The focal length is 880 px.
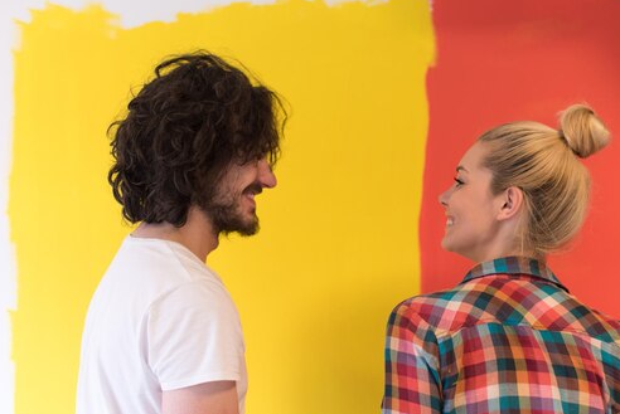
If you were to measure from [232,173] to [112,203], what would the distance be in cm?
64

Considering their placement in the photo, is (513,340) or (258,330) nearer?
(513,340)

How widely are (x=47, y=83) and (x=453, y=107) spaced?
82 cm

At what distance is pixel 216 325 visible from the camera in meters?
1.06

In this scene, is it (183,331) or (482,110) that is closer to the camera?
(183,331)

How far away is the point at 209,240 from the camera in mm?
1208

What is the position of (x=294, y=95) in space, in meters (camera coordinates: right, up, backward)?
(-0.03, 0.23, -1.80)

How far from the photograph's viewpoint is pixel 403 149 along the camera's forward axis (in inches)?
70.7

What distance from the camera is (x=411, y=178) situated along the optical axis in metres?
1.79

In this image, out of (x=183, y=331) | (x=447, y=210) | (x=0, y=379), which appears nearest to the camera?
(x=183, y=331)

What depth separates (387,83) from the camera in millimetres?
1797

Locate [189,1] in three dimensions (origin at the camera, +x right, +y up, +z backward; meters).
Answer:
(-0.24, 0.41, -1.80)

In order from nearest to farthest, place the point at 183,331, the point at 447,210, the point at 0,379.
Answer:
the point at 183,331, the point at 447,210, the point at 0,379

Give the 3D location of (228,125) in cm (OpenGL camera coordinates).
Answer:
(-11, 11, -119)

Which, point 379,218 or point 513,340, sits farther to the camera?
point 379,218

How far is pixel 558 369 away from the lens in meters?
1.21

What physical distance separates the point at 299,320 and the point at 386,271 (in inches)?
7.9

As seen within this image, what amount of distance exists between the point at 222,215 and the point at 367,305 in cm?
65

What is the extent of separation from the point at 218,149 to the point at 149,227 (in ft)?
0.47

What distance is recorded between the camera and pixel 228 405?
1053 mm

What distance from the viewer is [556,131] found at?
137cm

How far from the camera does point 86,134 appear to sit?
1788 mm

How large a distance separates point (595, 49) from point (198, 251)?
1.03 meters
